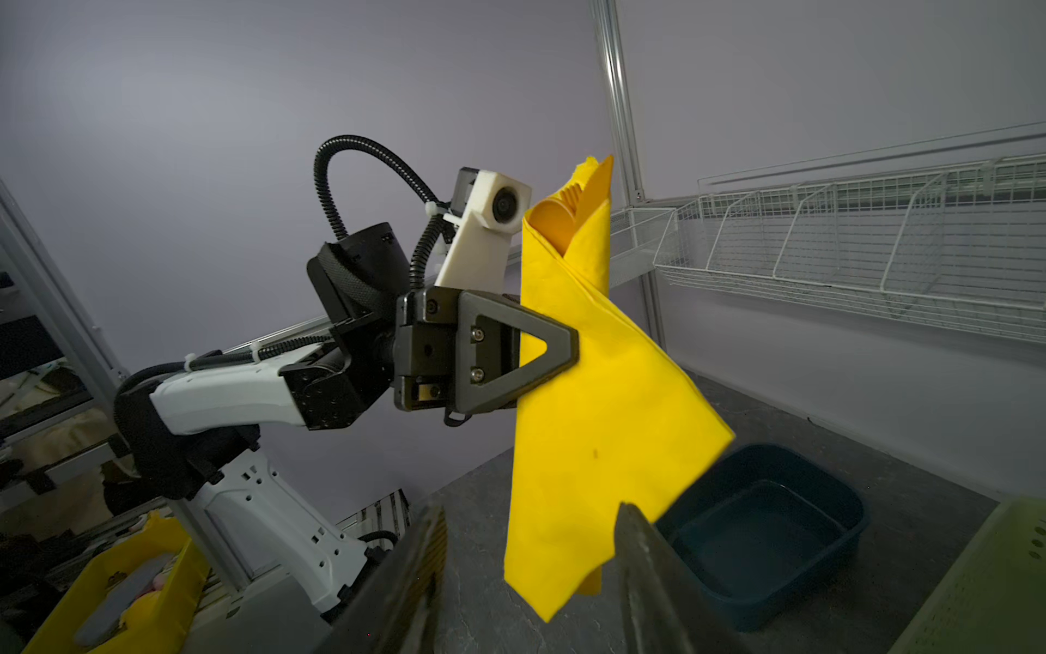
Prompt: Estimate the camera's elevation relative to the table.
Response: 50.6 centimeters

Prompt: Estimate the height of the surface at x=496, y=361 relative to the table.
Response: 42.3 centimeters

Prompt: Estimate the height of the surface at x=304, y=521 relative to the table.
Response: 23.3 centimeters

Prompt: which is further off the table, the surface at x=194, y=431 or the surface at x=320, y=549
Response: The surface at x=194, y=431

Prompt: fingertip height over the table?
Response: 43.0 centimeters

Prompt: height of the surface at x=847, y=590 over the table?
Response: 0.0 centimeters

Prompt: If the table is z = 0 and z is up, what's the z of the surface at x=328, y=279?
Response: 48.3 centimeters

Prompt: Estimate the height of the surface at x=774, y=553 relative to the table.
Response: 0.0 centimeters

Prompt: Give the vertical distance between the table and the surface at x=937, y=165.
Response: 39.6 centimeters

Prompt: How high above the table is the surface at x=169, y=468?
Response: 34.8 centimeters

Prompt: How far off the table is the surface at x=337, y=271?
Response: 48.7 centimeters

